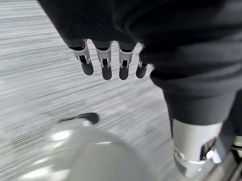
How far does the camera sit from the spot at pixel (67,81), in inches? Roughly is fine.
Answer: 22 inches.
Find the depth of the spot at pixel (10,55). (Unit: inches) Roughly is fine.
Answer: 20 inches.
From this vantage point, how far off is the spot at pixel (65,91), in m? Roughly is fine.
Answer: 0.56 metres.
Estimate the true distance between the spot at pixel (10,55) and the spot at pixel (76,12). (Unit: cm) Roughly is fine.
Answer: 65 centimetres.
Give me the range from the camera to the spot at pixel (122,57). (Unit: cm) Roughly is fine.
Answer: 16 centimetres.
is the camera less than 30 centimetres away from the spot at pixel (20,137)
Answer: No.
